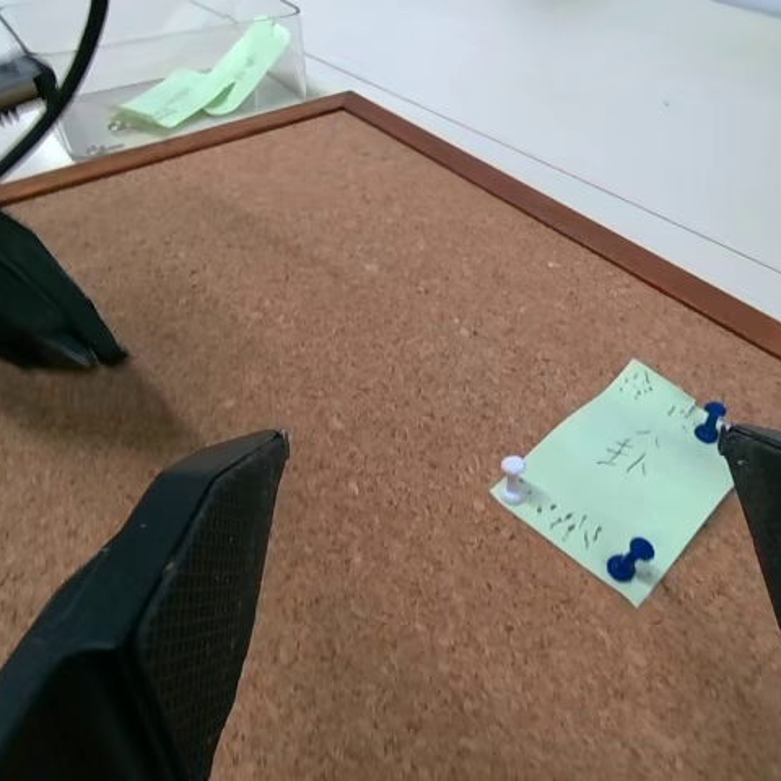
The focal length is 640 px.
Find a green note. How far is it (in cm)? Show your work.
Location: (619, 480)
Endpoints: (561, 423), (697, 529)
Apparent size = sqrt((697 - 561)**2 + (529 - 423)**2) = 172 px
Actual size ~ 4.9 cm
Depth = focal length * actual size / apparent size = 640 * 4.9 / 172 = 18.2 cm
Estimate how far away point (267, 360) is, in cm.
21.9
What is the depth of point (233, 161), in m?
0.323
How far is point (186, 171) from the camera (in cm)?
31.5
